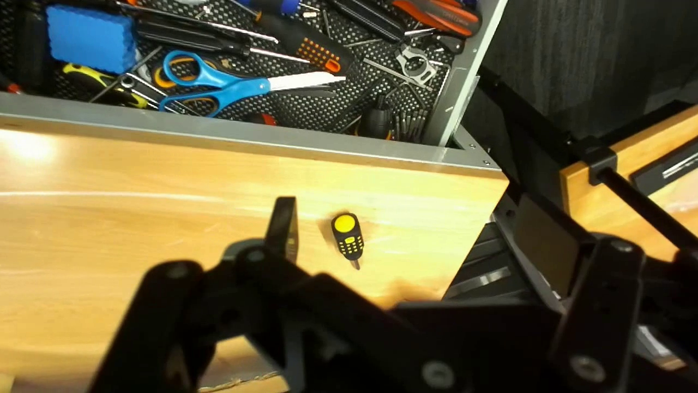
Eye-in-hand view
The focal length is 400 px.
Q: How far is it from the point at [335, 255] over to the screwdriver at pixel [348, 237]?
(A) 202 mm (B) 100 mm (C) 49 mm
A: C
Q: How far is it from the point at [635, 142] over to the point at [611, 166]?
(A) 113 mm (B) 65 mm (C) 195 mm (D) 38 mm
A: B
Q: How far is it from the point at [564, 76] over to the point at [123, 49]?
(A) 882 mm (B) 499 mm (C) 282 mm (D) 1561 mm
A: D
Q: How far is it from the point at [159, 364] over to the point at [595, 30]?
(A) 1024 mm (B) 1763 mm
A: B
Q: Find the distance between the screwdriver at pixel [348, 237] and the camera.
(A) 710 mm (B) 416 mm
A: B
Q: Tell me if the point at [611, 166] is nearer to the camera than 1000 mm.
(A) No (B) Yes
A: B
